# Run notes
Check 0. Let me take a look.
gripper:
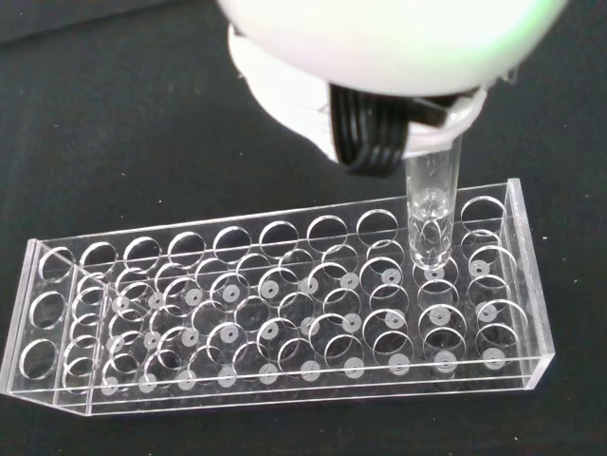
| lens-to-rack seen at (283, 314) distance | 33.1 cm |
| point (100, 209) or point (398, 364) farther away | point (100, 209) |
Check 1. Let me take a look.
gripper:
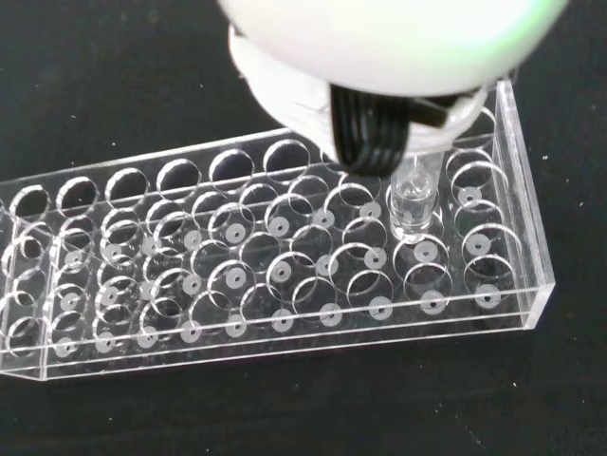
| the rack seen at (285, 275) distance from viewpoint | 28.6 cm |
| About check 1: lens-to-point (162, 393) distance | 28.3 cm |
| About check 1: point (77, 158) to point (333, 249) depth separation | 6.6 cm |
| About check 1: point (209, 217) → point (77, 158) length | 10.1 cm |
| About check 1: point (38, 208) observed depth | 33.7 cm |
